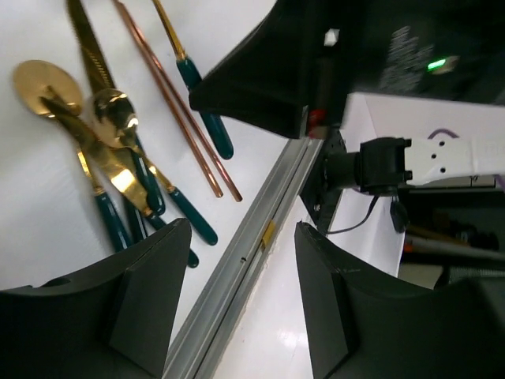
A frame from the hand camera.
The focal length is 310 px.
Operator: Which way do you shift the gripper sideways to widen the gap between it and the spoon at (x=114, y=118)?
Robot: Right
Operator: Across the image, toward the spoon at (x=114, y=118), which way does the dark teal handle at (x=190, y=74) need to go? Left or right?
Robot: Left
